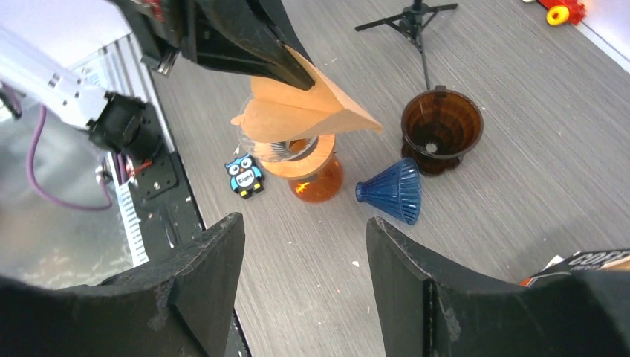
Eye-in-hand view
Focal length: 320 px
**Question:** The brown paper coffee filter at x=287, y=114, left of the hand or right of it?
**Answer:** left

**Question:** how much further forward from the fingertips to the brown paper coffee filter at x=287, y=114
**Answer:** 10 cm

